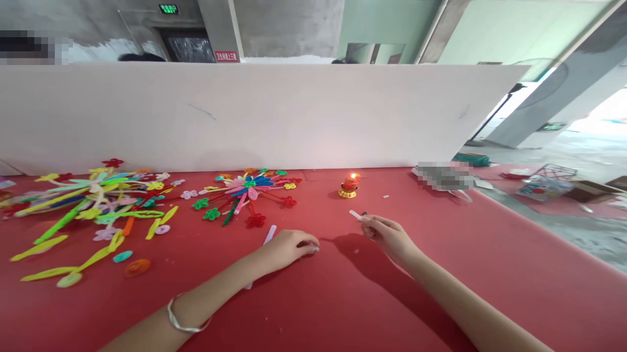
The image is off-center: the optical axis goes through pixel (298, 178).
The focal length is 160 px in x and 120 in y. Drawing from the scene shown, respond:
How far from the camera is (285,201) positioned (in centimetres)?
43.7

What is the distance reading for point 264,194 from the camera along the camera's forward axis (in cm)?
47.4

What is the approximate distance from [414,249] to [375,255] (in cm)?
9.0

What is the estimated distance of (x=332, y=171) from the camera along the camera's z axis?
2.023 ft

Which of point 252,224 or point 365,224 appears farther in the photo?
point 252,224

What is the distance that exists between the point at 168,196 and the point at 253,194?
268mm

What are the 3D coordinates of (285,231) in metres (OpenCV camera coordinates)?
(-0.025, 0.133, 0.299)

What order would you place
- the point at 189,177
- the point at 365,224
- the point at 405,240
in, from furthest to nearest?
the point at 189,177 → the point at 365,224 → the point at 405,240

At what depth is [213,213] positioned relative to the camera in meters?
0.40

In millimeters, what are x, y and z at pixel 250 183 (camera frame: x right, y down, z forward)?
(-146, 21, 477)

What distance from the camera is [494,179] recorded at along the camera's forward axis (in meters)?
1.85

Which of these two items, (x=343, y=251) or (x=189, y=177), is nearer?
(x=343, y=251)

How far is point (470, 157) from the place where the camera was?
2129 mm

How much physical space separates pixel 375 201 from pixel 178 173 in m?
0.69

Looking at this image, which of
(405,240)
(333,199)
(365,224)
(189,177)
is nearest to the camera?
(405,240)

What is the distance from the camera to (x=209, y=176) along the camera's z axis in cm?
57.3

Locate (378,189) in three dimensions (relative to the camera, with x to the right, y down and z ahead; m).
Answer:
(0.261, 0.049, 0.516)

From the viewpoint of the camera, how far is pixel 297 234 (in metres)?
0.29

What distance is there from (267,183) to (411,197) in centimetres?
44.4

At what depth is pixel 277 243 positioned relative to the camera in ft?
0.88

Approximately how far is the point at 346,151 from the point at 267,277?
1.695ft

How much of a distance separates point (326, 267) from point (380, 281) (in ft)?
0.31

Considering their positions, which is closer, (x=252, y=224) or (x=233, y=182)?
(x=252, y=224)
